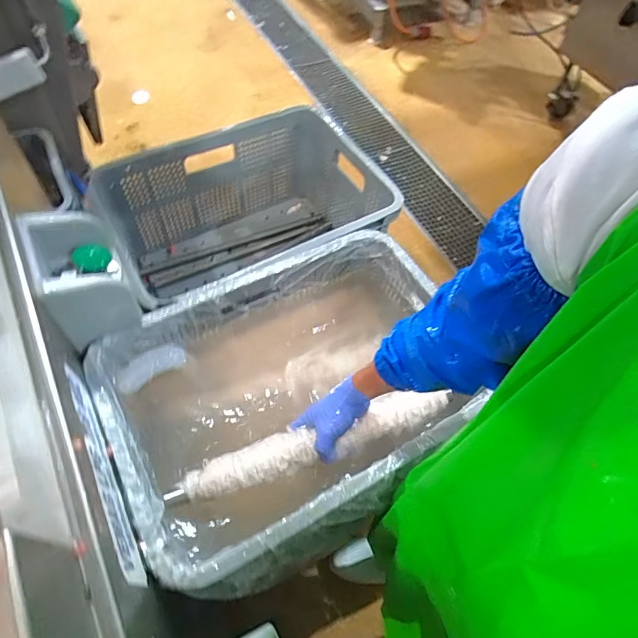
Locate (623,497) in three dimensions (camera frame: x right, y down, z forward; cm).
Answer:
(13.3, 7.8, 19.5)

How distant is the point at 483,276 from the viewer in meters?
0.337

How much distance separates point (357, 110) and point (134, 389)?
7.054 feet

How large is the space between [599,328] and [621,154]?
82mm

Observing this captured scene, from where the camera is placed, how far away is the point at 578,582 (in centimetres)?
23.4

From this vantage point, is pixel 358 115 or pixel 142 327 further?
pixel 358 115

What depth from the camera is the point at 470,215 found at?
6.685 ft

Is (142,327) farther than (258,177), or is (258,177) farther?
(258,177)

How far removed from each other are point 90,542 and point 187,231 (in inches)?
32.05

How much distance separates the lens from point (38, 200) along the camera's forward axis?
3.747ft

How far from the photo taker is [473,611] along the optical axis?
0.382 m

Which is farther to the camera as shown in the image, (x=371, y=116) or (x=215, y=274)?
(x=371, y=116)

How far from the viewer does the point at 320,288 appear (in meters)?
0.827

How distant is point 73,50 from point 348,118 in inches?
52.66

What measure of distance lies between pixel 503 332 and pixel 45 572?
0.468 metres

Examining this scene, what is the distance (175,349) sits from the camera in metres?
0.720

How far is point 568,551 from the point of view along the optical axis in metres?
0.227

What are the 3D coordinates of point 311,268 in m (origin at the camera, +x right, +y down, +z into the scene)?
(-0.014, -0.087, 0.762)

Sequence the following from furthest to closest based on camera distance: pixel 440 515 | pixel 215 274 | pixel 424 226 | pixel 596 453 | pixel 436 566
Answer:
1. pixel 424 226
2. pixel 215 274
3. pixel 436 566
4. pixel 440 515
5. pixel 596 453

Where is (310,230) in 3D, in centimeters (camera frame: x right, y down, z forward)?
(-2.2, -22.4, 113.2)

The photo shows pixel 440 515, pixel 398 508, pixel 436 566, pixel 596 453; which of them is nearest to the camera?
pixel 596 453

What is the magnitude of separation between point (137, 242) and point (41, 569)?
74.7 centimetres

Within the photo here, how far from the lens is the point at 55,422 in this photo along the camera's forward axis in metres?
0.449
